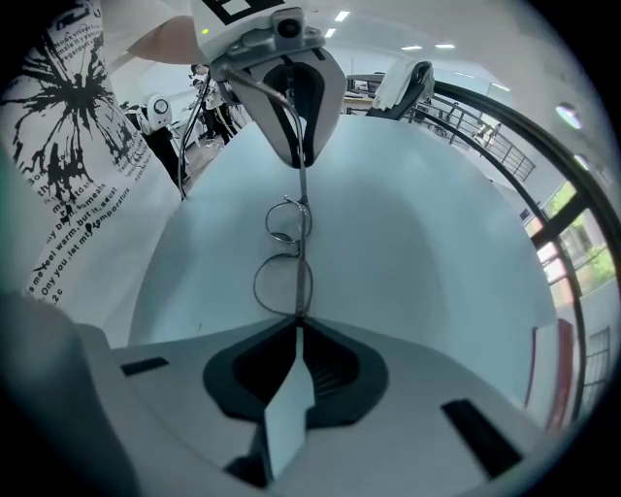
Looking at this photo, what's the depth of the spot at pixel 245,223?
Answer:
18 cm
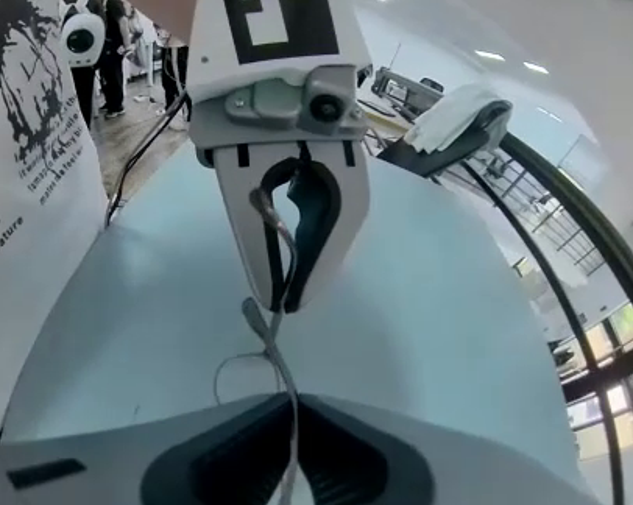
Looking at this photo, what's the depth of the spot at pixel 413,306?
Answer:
31 cm
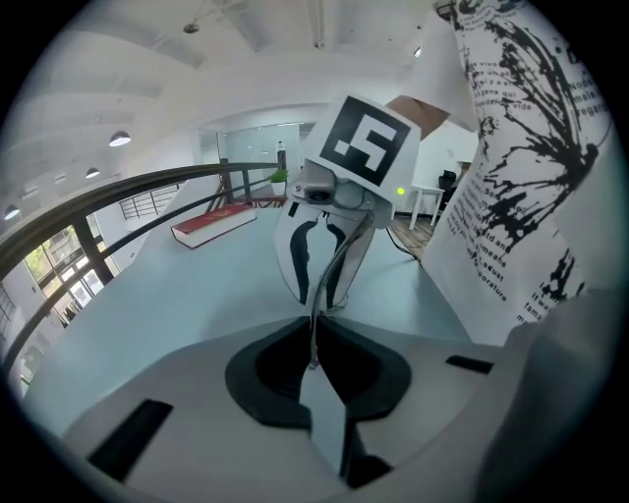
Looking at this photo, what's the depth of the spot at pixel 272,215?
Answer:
59 cm
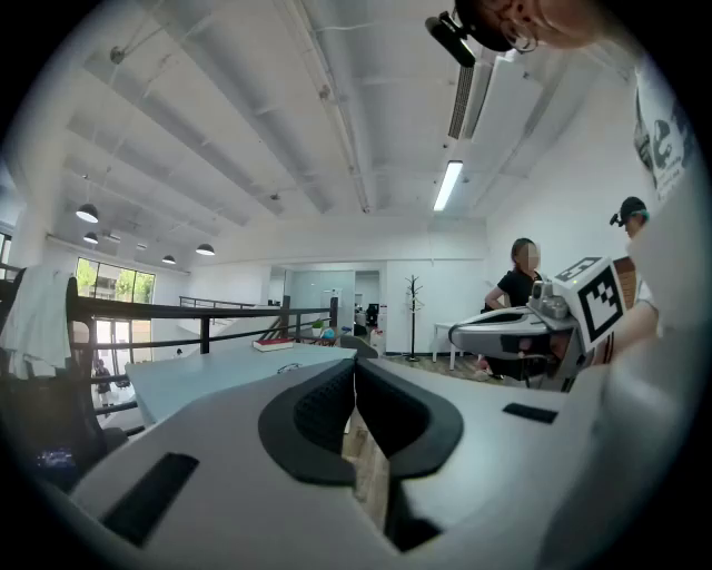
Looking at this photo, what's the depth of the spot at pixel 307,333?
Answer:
198 cm
